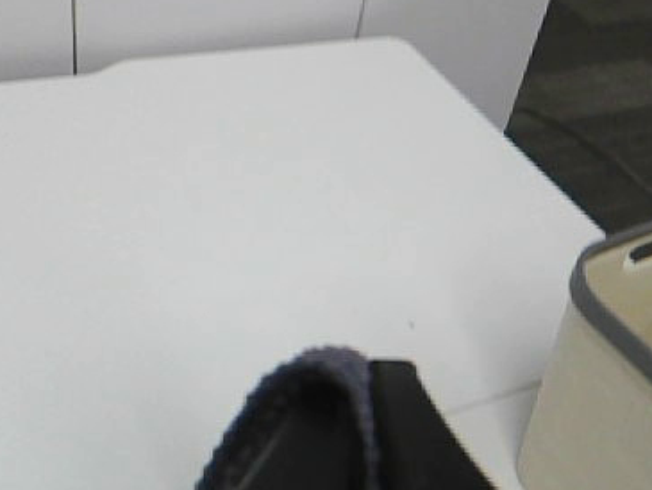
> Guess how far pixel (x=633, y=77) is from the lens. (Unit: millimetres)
around 2810 mm
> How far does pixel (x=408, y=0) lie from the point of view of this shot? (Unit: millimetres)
around 1264 mm
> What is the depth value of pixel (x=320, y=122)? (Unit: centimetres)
around 103.8 cm
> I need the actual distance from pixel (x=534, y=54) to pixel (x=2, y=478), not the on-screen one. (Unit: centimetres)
around 252.1 cm
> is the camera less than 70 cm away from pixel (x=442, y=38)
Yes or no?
no
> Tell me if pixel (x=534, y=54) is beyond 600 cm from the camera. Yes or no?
no
